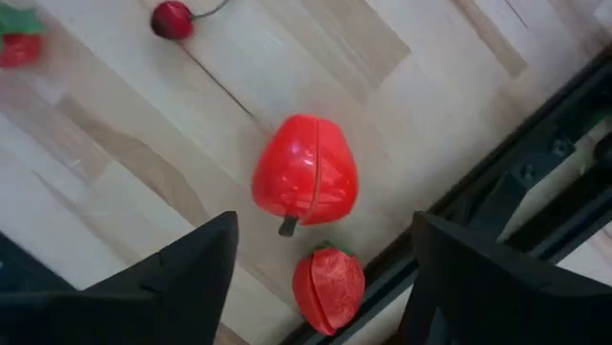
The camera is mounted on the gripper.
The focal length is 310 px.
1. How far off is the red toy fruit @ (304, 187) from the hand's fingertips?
The red toy fruit @ (304, 187) sits 4.9 cm from the gripper's fingertips.
